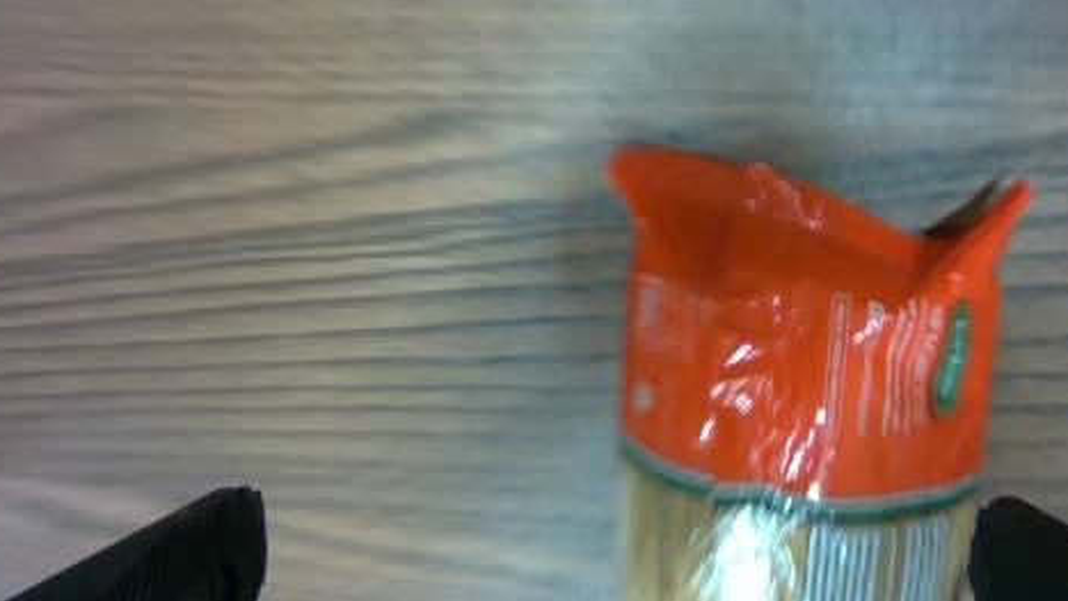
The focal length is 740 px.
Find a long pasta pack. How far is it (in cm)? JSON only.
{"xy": [806, 357], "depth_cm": 14.3}
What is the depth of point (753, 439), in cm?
14.8
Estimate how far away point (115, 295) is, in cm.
21.5
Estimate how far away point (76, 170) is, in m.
0.209
